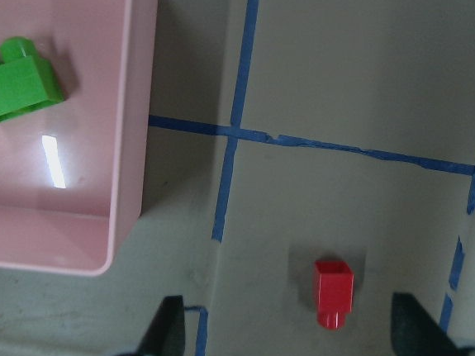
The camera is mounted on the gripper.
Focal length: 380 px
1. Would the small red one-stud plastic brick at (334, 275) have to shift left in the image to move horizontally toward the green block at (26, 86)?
yes
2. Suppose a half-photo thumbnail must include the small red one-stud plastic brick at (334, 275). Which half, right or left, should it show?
right
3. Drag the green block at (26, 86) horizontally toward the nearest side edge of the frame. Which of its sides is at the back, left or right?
right
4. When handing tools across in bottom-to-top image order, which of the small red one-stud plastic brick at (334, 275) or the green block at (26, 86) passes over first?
the small red one-stud plastic brick
